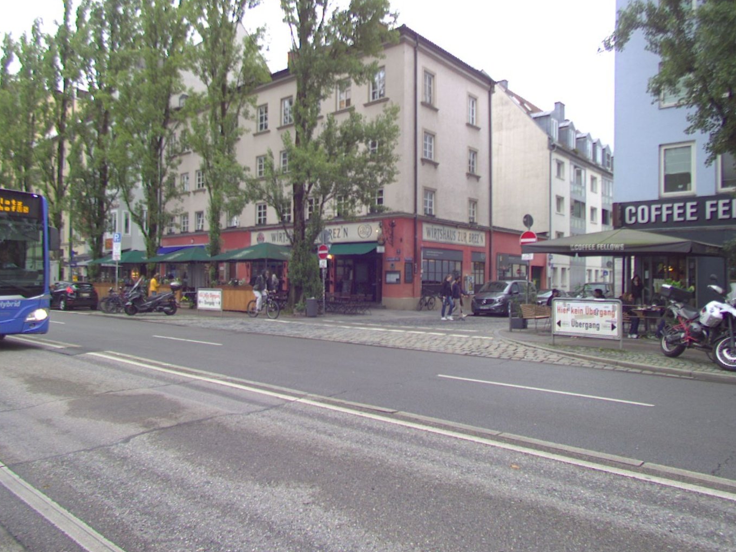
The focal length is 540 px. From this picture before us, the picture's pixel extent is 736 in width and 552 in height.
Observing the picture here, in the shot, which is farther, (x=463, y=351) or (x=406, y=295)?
(x=406, y=295)

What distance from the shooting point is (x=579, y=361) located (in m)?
10.4

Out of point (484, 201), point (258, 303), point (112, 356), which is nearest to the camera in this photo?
point (112, 356)

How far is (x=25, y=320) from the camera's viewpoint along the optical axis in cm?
1020

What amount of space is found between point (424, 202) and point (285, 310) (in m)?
9.33

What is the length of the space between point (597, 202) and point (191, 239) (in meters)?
36.1

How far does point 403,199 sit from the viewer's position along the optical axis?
26836 mm

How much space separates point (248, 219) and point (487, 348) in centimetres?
2527

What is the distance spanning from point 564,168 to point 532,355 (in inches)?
1432

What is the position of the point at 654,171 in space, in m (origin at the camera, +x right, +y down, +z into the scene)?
(10.30, -3.67, 19.70)

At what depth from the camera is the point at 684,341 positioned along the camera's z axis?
10.2 meters

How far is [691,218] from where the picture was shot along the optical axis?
1890 cm

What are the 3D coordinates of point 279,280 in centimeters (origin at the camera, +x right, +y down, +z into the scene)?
(-614, 29, 3709)

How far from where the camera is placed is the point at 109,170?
116 feet

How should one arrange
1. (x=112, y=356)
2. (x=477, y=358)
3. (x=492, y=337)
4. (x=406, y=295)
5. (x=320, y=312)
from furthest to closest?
(x=406, y=295)
(x=320, y=312)
(x=492, y=337)
(x=477, y=358)
(x=112, y=356)

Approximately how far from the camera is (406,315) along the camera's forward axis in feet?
83.7

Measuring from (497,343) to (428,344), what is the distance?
1609 millimetres

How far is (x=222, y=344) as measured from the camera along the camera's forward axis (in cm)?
1273

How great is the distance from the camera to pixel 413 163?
2751cm

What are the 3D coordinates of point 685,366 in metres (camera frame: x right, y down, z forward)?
(5.37, 1.49, 9.38)

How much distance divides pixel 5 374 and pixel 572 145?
46978mm

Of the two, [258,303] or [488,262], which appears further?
[488,262]

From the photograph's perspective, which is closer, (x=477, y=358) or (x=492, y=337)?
(x=477, y=358)
